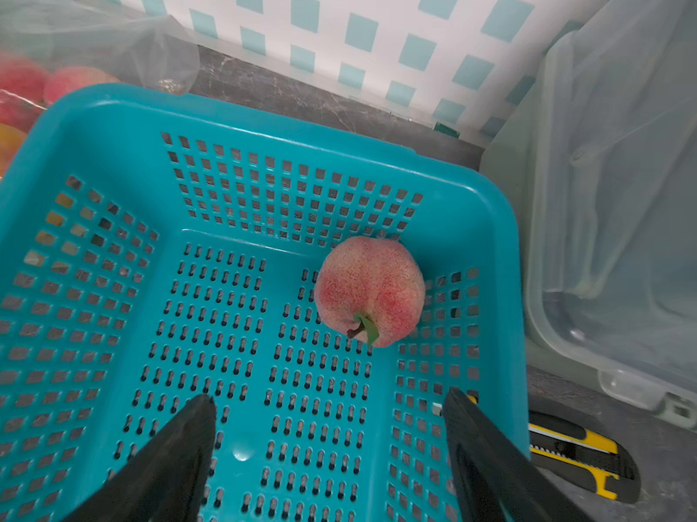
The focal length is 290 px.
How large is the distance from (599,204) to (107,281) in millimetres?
286

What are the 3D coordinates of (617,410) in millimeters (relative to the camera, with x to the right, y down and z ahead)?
(226, 118, 268)

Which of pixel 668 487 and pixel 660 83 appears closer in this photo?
pixel 660 83

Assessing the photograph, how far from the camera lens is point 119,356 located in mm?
199

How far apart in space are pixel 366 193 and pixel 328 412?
6.13 inches

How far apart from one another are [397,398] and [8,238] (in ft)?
0.798

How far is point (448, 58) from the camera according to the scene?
312mm

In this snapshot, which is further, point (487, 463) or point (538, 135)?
point (538, 135)

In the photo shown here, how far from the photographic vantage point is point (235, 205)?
0.213 metres

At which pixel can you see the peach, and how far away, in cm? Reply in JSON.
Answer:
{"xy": [370, 292], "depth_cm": 18.5}

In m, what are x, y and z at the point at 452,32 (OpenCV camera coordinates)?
(0.102, -0.210, 0.291)

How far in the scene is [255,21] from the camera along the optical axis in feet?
1.030

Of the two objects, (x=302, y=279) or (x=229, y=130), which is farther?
(x=302, y=279)

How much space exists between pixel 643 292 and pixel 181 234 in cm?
28.6

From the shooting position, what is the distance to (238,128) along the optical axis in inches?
6.36

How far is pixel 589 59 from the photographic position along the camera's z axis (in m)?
0.192

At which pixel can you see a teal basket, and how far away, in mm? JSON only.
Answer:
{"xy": [97, 112], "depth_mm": 152}

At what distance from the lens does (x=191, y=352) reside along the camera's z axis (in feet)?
0.711

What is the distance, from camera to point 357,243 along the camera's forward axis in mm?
202
